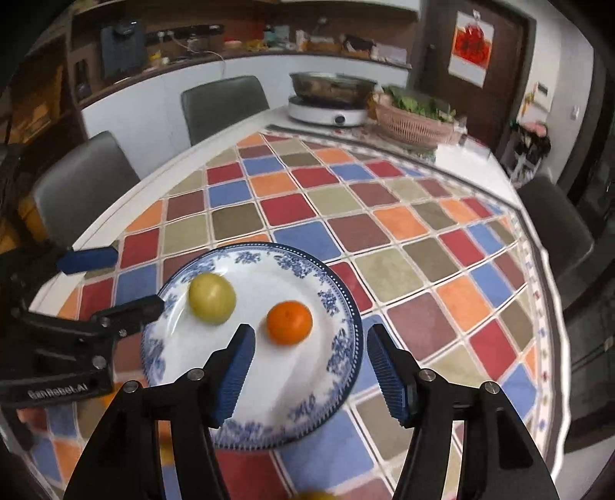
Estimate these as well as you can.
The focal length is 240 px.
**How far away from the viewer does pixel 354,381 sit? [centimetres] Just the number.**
18.0

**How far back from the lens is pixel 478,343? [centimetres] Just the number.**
21.7

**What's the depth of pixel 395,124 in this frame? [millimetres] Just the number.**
487

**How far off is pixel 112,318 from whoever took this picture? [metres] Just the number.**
0.092

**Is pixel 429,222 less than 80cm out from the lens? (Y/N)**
Y.

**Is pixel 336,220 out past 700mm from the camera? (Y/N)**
N.

